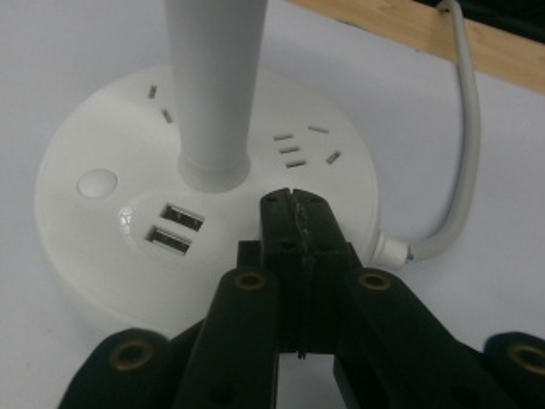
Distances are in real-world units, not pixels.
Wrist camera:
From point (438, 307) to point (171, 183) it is 109 mm.
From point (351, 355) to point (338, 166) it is 75 mm.
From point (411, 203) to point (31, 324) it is 156 mm.
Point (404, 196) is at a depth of 170 mm.
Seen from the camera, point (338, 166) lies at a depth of 134 mm.
